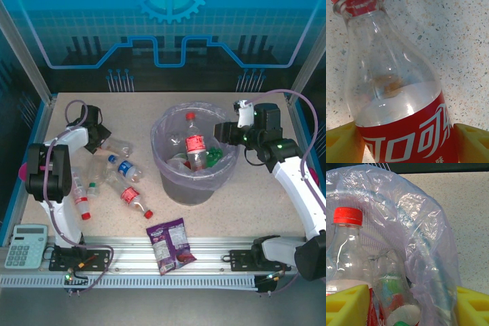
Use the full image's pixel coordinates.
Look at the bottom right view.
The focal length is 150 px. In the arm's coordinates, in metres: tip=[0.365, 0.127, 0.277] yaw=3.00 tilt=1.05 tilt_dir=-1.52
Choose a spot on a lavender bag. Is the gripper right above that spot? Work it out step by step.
Lavender bag: pixel (428, 224)
Spot straight below the gripper: (447, 317)
Offset right in the picture ≈ 0.023 m (as if seen from straight overhead; perspective puts the point's pixel left of the landing spot)
Offset up in the picture ≈ 0.032 m
Picture right, in the arm's axes = (cos(yaw), sin(yaw)) = (cos(3.00), sin(3.00)) = (-0.990, 0.141)
Picture up, in the arm's axes = (-sin(yaw), cos(yaw)) = (-0.141, -0.990)
Move = offset right × picture right + offset up × picture up = 0.023 × (-0.990, 0.141) + 0.032 × (-0.141, -0.990) = (-0.027, -0.028) m
Goal = tip + move = (0.365, 0.127) + (-0.027, -0.028) = (0.338, 0.099) m
Distance to move = √((-0.027)² + (-0.028)²) = 0.039 m
Lined up (within 0.02 m)? 0.039 ≥ 0.02, so no
